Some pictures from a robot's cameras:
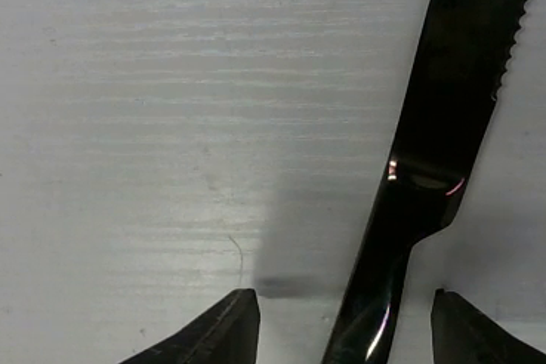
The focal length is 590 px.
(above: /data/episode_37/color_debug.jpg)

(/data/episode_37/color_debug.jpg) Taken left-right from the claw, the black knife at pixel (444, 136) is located 22 mm right.
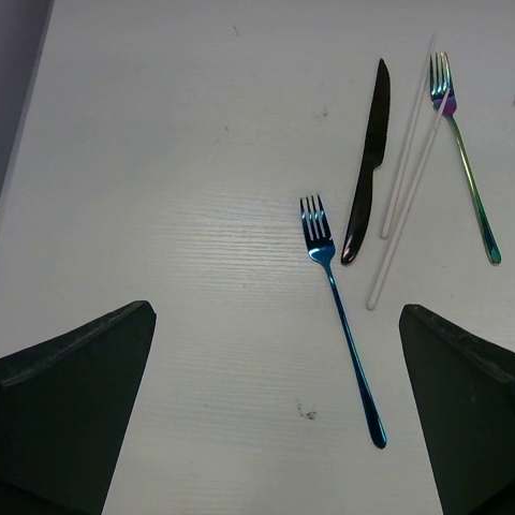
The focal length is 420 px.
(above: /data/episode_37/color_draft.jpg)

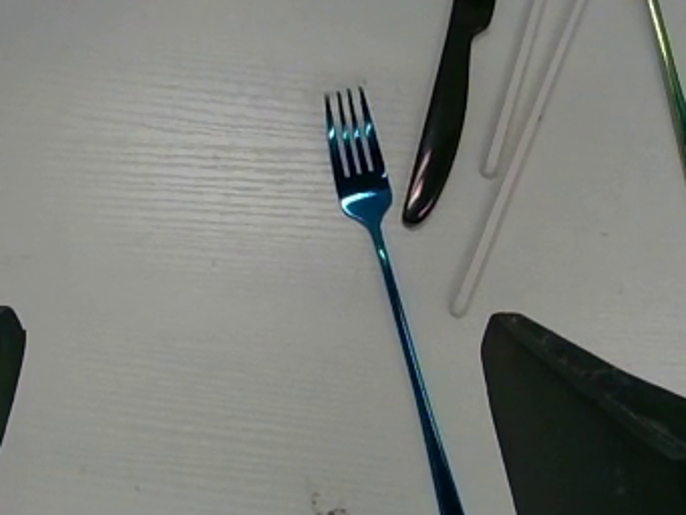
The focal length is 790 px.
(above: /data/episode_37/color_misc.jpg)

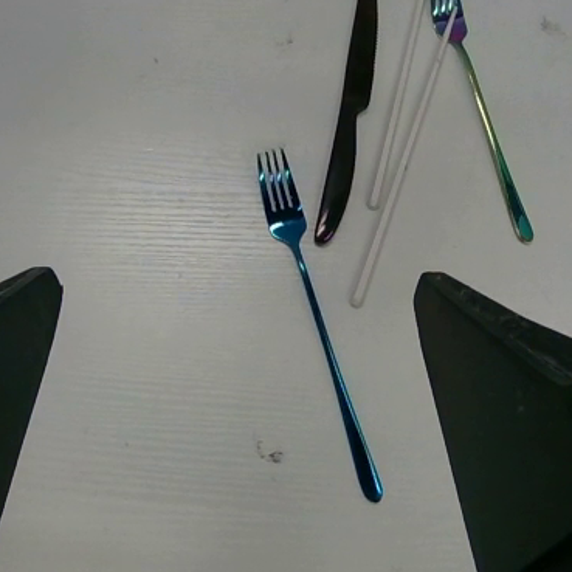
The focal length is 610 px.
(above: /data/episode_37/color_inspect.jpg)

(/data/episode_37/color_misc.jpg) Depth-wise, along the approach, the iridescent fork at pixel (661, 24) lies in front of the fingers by 227 mm.
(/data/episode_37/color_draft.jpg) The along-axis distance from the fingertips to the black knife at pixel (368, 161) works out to 237 mm.
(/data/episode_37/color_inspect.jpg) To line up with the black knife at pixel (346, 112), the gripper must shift right.
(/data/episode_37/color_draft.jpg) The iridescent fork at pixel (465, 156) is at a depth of 390 mm.
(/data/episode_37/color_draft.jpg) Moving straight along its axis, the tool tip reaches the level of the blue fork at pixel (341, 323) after 105 mm.
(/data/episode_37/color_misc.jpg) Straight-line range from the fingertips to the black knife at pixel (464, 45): 255 mm.
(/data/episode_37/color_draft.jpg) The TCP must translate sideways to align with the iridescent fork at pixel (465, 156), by 166 mm right.
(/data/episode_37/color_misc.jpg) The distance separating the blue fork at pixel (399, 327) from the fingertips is 201 mm.
